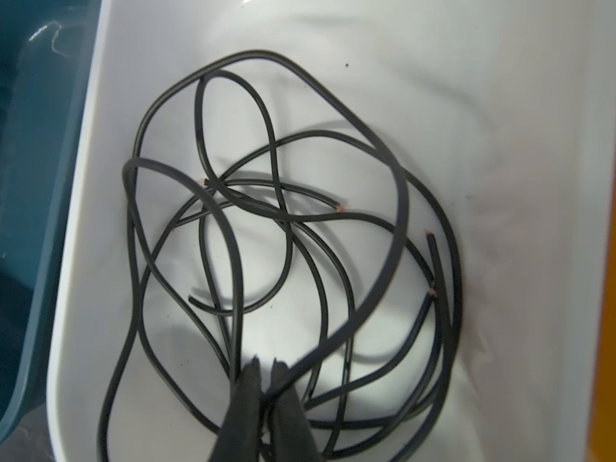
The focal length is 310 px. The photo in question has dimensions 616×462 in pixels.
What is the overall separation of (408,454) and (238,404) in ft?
0.317

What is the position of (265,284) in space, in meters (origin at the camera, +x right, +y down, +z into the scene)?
(-0.023, 0.025, 0.162)

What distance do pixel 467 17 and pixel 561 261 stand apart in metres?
0.104

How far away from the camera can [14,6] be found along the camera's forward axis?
17.5cm

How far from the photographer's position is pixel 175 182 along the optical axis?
158 mm

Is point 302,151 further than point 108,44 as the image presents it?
Yes

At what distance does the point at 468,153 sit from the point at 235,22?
13.1cm

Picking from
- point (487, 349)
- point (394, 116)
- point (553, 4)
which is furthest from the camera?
point (394, 116)

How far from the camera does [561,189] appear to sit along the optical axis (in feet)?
0.283

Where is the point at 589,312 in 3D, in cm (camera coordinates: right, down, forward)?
(6.0, 1.6, 7.9)

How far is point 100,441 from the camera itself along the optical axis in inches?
4.92

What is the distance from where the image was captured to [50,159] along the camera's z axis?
0.198 metres

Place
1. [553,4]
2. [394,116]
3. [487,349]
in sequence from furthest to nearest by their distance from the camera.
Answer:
[394,116] → [487,349] → [553,4]

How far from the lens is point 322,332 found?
0.155 metres

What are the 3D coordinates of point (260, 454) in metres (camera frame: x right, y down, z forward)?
(-0.010, 0.043, 0.068)

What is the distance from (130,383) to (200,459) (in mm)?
45

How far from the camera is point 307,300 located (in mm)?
158

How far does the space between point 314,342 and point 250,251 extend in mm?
51

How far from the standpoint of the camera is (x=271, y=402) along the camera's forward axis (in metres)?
0.076

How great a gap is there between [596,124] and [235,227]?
136 mm

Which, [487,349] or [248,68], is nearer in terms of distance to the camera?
[487,349]

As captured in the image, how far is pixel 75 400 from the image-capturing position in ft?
0.399
